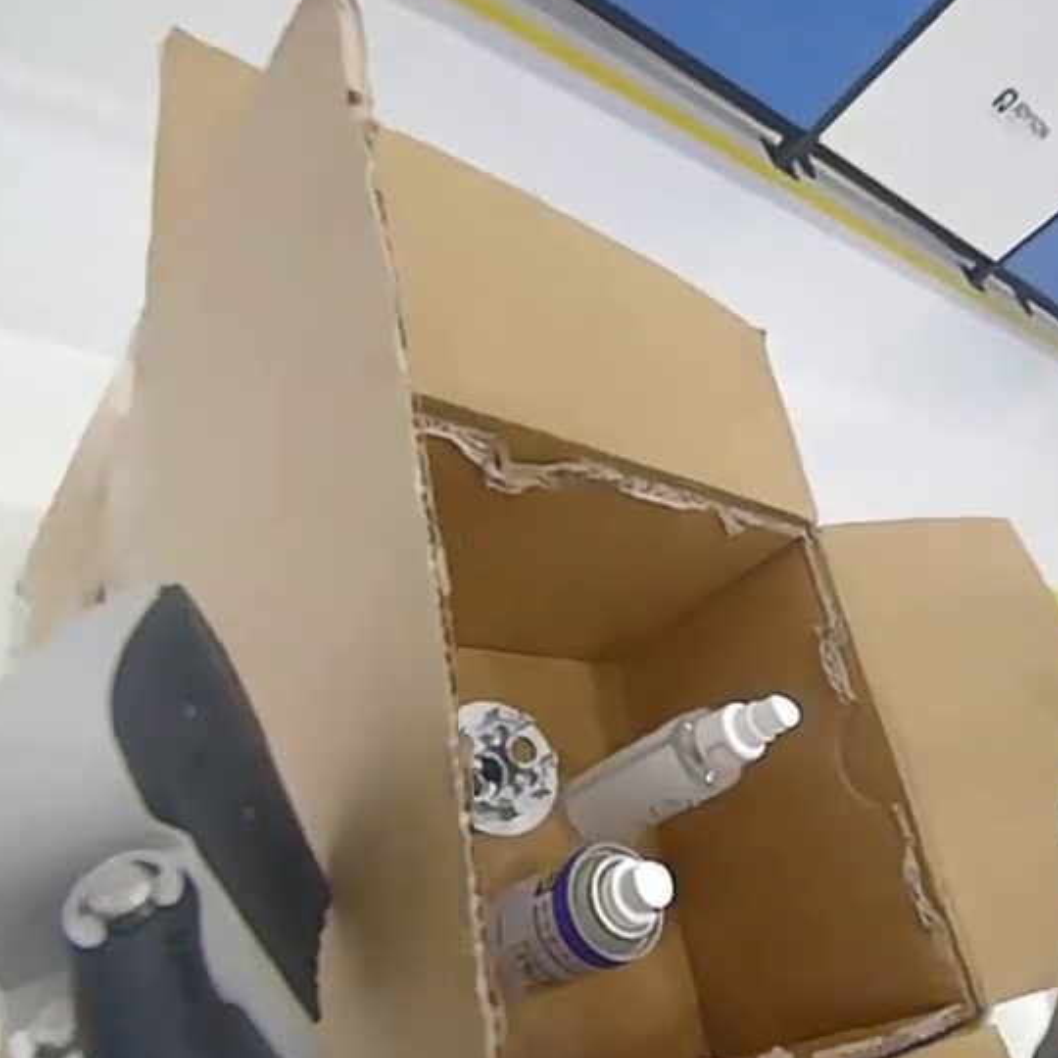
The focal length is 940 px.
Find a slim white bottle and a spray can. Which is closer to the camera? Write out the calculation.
Slim white bottle: pixel (694, 759), depth ≈ 41.5 cm
Spray can: pixel (590, 915), depth ≈ 35.0 cm
Comparison: 35.0 < 41.5
Answer: spray can
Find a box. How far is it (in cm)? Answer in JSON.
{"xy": [459, 484], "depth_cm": 36.7}
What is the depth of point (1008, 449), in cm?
324.8
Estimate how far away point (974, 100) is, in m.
2.995
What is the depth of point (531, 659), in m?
0.519
